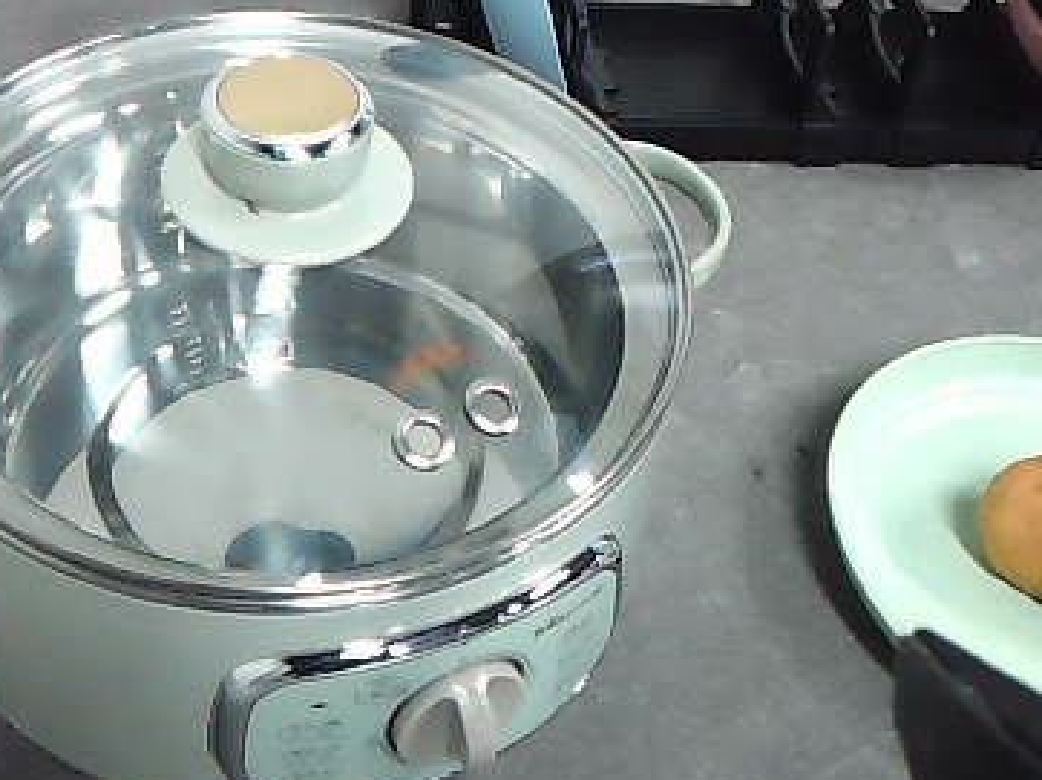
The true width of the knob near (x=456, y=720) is 1.4 inches.
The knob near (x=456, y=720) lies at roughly 13.5 inches from the camera.
